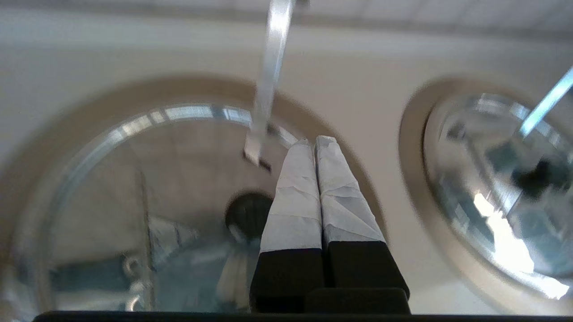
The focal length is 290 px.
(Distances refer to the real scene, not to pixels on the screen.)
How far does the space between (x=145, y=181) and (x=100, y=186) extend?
34 millimetres

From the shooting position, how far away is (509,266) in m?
0.286

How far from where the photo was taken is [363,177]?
0.313 m

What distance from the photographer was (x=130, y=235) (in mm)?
227

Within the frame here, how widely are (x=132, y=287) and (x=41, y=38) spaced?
249mm

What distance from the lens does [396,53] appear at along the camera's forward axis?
39.6cm

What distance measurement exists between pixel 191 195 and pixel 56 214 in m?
0.099

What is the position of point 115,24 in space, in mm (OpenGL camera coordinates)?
(-169, 139, -284)

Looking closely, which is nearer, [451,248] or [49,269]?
[49,269]

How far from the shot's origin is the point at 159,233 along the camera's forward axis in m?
0.233

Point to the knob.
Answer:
(246,215)

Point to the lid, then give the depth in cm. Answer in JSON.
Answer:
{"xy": [134, 187], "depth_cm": 24.5}

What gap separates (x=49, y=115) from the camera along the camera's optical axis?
0.250 m

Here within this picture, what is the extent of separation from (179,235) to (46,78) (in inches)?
7.56

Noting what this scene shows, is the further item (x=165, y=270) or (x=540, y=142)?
(x=540, y=142)

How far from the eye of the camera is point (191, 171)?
26.5cm

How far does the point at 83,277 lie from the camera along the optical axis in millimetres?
203

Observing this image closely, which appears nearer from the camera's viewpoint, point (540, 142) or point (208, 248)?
point (208, 248)

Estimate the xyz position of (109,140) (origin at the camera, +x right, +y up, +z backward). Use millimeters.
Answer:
(-156, 21, -254)
